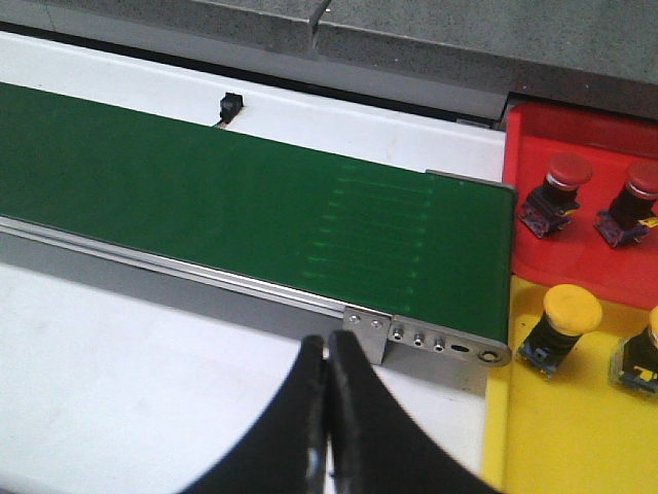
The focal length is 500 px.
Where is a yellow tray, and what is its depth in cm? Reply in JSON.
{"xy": [572, 432], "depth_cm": 36.3}
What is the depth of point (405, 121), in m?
0.593
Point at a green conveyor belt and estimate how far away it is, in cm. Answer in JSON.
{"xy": [357, 232], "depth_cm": 39.1}
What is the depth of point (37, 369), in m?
0.385
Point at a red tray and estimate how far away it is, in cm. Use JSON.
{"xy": [574, 256], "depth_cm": 46.5}
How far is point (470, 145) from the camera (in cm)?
56.8
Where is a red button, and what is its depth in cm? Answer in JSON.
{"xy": [570, 169], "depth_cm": 43.1}
